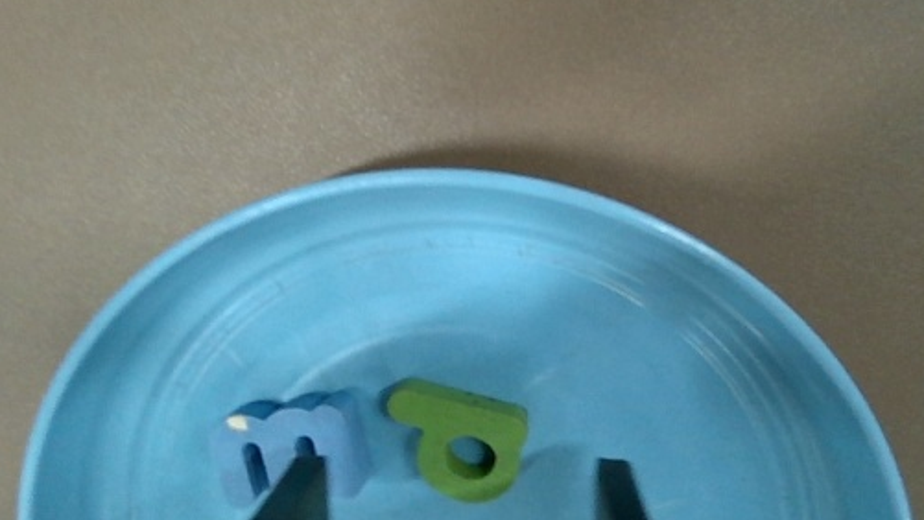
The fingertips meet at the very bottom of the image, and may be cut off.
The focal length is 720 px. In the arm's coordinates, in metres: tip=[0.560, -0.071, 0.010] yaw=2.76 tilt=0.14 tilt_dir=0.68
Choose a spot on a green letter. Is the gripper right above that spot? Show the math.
Green letter: at (458, 437)
Spot straight below the gripper: (460, 509)
Gap right in the image: about 0.000 m
Gap up in the image: about 0.016 m
Image right, in the arm's axes = (cos(yaw), sin(yaw)) = (cos(2.76), sin(2.76)) = (-0.928, 0.372)
Image up, in the arm's axes = (-sin(yaw), cos(yaw)) = (-0.372, -0.928)
Move = gap right * image right + gap up * image up = 0.000 * (-0.928, 0.372) + 0.016 * (-0.372, -0.928) = (-0.006, -0.015) m
New position = tip + move = (0.560, -0.071) + (-0.006, -0.015) = (0.554, -0.086) m
Length of the move = sqrt((-0.006)^2 + (-0.015)^2) = 0.016 m
Lined up (within 0.02 m)? 0.016 < 0.02, so yes
